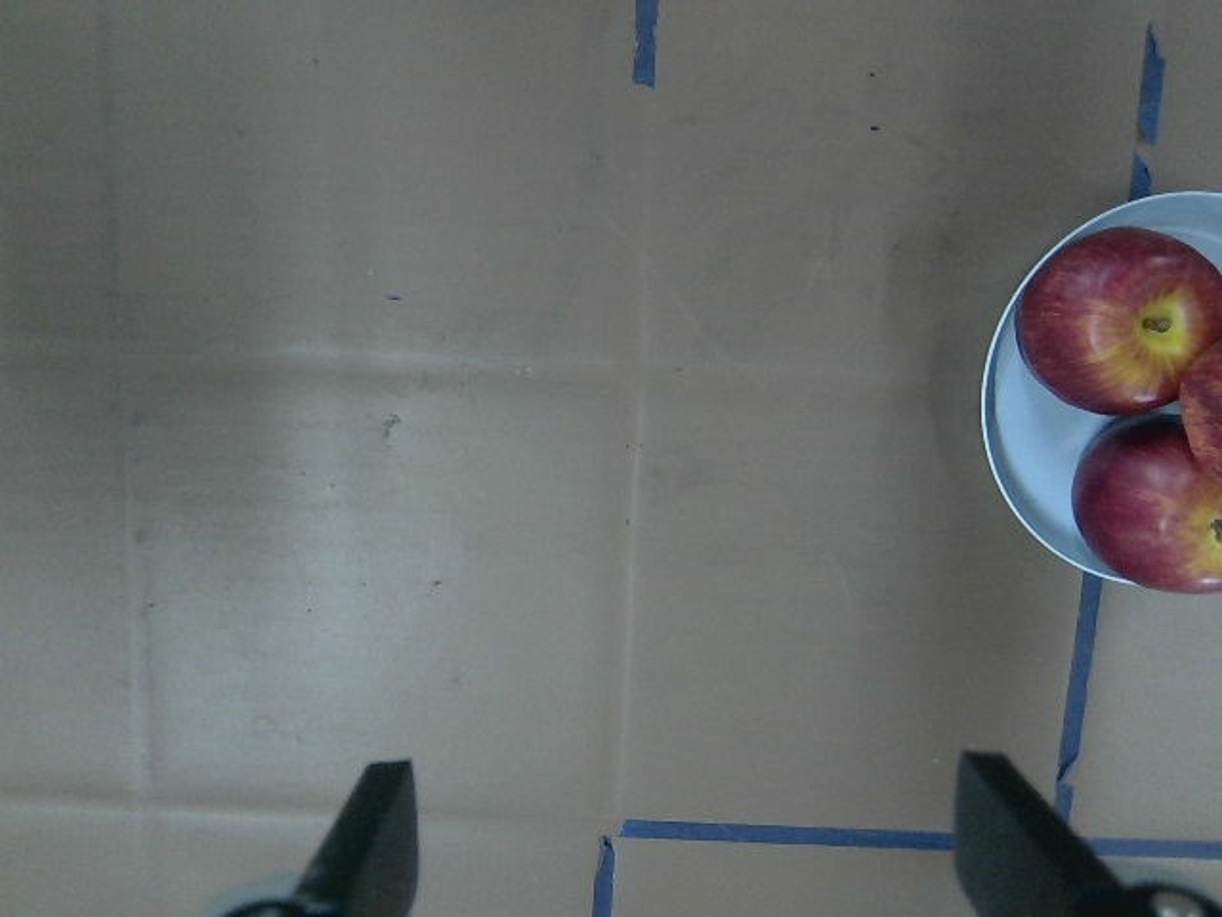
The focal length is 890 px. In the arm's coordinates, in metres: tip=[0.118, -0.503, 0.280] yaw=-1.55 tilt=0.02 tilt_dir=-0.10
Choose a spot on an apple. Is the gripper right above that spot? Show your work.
Apple: at (1121, 306)
Going straight down, the gripper lands at: (643, 531)
Error right in the image: about 0.191 m
Error up in the image: about 0.099 m
Image right, in the arm's axes = (cos(yaw), sin(yaw)) = (cos(-1.55), sin(-1.55)) = (0.021, -1.000)
Image up, in the arm's axes = (-sin(yaw), cos(yaw)) = (1.000, 0.021)
Move = error right * image right + error up * image up = 0.191 * (0.021, -1.000) + 0.099 * (1.000, 0.021) = (0.103, -0.189) m
Target = tip + move = (0.118, -0.503) + (0.103, -0.189) = (0.221, -0.692) m
Length of the move = sqrt(0.103^2 + (-0.189)^2) = 0.215 m
Lined up (within 0.02 m)? 0.215 >= 0.02, so no
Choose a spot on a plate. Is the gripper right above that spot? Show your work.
Plate: at (1037, 438)
Going straight down, the gripper lands at: (643, 531)
Error right in the image: about 0.190 m
Error up in the image: about 0.042 m
Image right, in the arm's axes = (cos(yaw), sin(yaw)) = (cos(-1.55), sin(-1.55)) = (0.021, -1.000)
Image up, in the arm's axes = (-sin(yaw), cos(yaw)) = (1.000, 0.021)
Move = error right * image right + error up * image up = 0.190 * (0.021, -1.000) + 0.042 * (1.000, 0.021) = (0.046, -0.189) m
Target = tip + move = (0.118, -0.503) + (0.046, -0.189) = (0.164, -0.692) m
Length of the move = sqrt(0.046^2 + (-0.189)^2) = 0.195 m
Lined up (within 0.02 m)? 0.195 >= 0.02, so no
